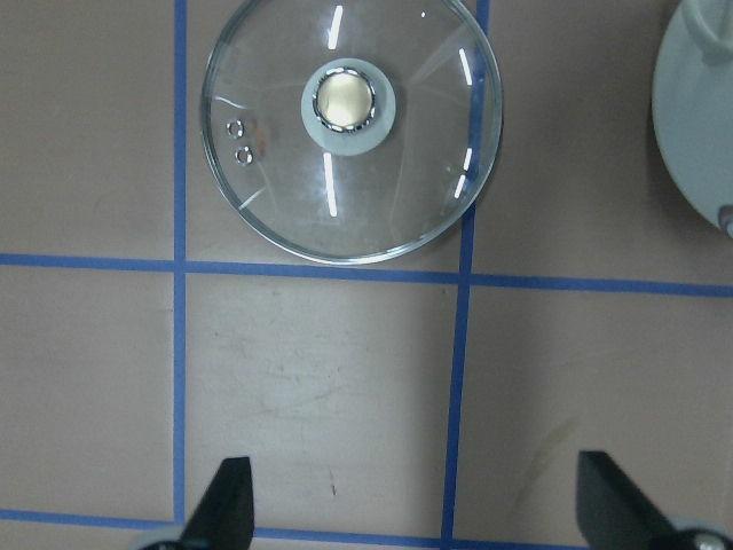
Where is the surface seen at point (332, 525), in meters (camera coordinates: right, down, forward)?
(-0.035, 0.225, 0.475)

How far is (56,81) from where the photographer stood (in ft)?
1.431

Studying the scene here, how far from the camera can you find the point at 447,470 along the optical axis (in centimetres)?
46.3

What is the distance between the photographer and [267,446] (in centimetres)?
46.8

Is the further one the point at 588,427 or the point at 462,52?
the point at 588,427

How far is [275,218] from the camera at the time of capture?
0.443m

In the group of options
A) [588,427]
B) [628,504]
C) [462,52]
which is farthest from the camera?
[588,427]

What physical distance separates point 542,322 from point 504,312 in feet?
0.107

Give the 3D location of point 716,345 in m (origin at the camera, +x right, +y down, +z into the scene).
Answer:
(0.287, 0.059, 0.439)

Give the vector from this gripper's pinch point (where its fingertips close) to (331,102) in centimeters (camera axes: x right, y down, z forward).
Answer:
(-4.0, -17.8, 20.8)

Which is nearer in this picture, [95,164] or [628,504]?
[628,504]

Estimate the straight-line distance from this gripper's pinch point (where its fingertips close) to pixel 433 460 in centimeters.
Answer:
32.3

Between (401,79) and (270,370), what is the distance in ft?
0.874

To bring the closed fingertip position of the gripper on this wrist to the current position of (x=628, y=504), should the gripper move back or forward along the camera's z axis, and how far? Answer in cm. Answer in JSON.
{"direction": "back", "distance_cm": 4.4}

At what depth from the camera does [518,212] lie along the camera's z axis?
1.422 feet

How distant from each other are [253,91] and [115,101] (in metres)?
0.116

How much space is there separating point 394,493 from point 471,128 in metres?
0.319

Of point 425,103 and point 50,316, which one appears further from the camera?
point 50,316

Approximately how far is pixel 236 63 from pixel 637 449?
46.6cm

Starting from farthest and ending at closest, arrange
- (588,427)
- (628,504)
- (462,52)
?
(588,427) → (462,52) → (628,504)

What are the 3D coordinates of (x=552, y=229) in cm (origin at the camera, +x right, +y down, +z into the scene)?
(14.8, -3.6, 43.4)

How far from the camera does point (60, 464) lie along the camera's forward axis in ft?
1.570

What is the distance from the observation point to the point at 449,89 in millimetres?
424

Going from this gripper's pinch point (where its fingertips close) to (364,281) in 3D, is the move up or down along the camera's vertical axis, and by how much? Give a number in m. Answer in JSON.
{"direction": "up", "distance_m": 0.052}

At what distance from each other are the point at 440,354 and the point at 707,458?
0.807 feet

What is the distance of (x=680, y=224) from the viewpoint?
16.86 inches

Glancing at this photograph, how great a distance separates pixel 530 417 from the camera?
0.454 meters
